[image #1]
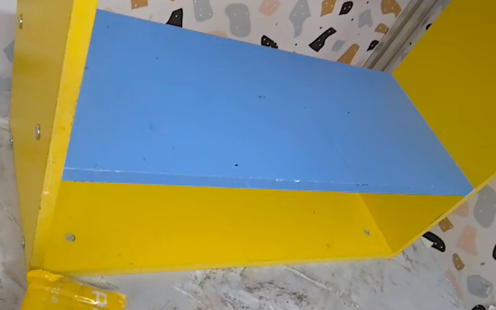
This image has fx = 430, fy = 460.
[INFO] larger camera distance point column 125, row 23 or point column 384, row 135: point column 384, row 135
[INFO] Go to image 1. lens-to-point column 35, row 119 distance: 12.6 inches
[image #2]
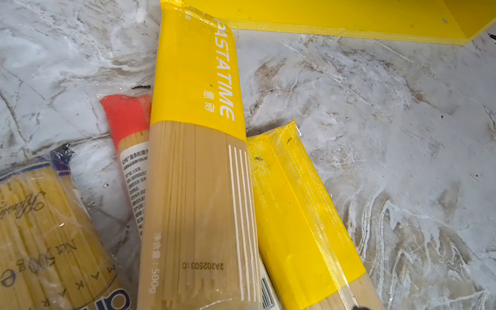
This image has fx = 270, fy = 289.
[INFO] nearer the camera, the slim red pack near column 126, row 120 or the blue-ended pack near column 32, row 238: the blue-ended pack
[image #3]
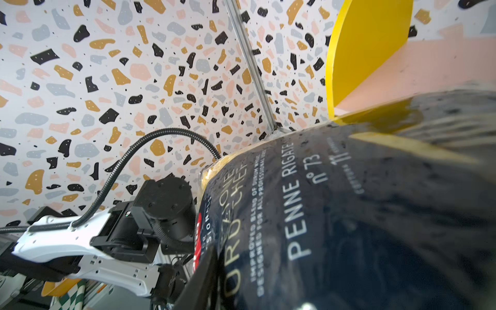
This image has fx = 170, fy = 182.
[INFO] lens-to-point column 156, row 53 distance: 24.1 inches
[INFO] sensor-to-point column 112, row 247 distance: 9.6 inches
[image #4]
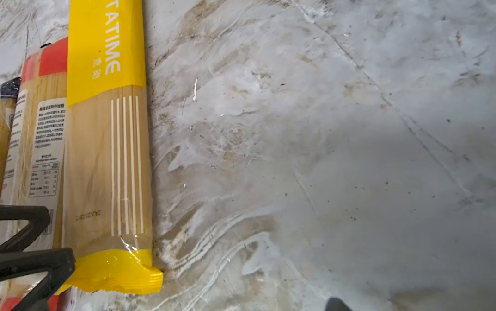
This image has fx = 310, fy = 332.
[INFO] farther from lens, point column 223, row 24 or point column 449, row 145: point column 223, row 24
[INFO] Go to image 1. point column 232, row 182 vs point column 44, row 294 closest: point column 44, row 294
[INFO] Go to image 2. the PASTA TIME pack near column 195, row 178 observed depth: 7.5 inches
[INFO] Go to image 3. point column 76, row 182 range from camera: 23.3 inches
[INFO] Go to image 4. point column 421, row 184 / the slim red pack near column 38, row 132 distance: 12.3 inches
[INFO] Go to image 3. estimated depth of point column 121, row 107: 23.7 inches
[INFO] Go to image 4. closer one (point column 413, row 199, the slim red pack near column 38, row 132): point column 413, row 199
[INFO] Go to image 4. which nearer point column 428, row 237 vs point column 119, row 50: point column 428, row 237
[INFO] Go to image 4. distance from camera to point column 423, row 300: 7.4 inches
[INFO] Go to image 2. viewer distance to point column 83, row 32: 10.5 inches
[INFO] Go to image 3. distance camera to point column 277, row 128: 39.3 inches
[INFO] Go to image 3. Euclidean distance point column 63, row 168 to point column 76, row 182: 2.3 inches
